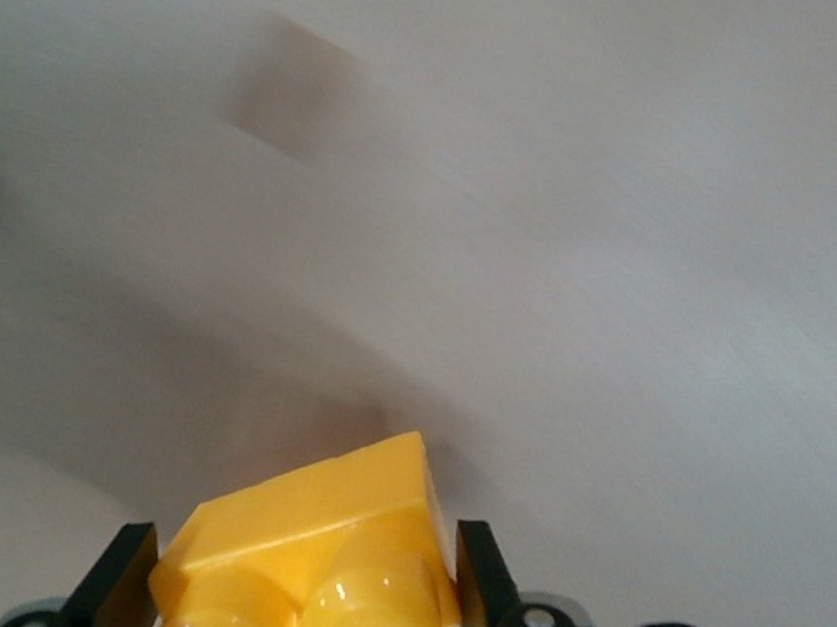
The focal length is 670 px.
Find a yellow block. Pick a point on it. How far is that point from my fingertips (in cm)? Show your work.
Where the fingertips would meet: pixel (308, 548), depth ≈ 16.4 cm
Yellow block: pixel (307, 568), depth ≈ 13.9 cm
Forward = object depth − fingertip depth = 13.9 − 16.4 = -2.5 cm
Right of the fingertips ≈ 0.1 cm
Down from the fingertips ≈ -0.5 cm
Total distance = √(forward² + right² + down²) = √((-2.5)² + 0.1² + (-0.5)²) = 2.6 cm
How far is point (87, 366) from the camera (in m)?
0.189
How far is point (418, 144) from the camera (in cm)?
17.8
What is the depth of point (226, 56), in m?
0.174
